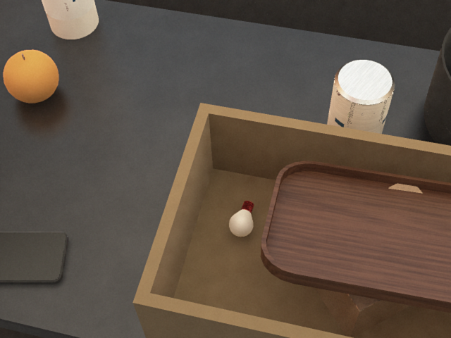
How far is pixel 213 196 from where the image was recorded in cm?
85.3

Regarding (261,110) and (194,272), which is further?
(261,110)

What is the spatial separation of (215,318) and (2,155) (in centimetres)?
42.8

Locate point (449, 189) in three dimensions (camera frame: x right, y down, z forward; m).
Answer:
(0.253, 0.023, 0.744)

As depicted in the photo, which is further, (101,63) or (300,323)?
(101,63)

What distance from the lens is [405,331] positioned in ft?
2.448

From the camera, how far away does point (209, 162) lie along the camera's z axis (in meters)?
0.845

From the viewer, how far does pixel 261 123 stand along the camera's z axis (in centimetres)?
77.1

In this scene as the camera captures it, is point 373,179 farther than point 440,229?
Yes

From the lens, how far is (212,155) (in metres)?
0.851

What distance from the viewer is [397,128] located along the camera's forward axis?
2.982 feet

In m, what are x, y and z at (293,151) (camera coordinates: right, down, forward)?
(0.083, -0.022, 0.801)

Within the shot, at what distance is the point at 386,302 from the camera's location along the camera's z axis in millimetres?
697

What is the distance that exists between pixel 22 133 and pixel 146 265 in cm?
35.5

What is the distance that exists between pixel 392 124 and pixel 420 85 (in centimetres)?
8.5

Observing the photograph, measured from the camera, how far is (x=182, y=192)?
0.719m

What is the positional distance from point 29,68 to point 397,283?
1.843ft
